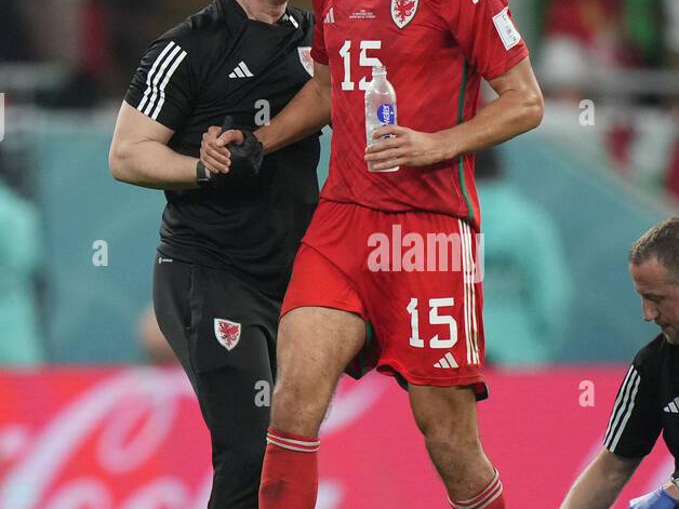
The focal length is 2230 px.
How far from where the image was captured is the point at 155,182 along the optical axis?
24.6 feet

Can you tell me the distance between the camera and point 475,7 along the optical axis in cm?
727

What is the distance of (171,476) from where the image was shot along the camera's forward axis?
12787 mm

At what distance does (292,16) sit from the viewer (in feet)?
26.1

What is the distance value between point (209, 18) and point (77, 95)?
8.32 m

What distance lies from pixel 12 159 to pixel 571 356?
3786 mm

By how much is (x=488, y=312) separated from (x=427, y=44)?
6.91 m

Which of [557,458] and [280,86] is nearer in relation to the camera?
[280,86]

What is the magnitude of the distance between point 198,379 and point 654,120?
7.52 metres

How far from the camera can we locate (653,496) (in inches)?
286

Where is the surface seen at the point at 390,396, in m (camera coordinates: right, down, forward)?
(0.30, 0.82, 12.90)

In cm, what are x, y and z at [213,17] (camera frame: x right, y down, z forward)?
(-44, -82, 775)

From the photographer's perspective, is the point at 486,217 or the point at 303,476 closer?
the point at 303,476

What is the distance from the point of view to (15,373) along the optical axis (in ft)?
43.0

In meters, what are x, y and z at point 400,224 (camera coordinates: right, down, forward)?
(0.20, -0.10, 7.29)

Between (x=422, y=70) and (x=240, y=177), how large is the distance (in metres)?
0.75

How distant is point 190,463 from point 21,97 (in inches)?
150

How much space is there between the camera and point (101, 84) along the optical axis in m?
16.5

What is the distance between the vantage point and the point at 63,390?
13.0 meters

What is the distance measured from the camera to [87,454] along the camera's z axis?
1286 cm
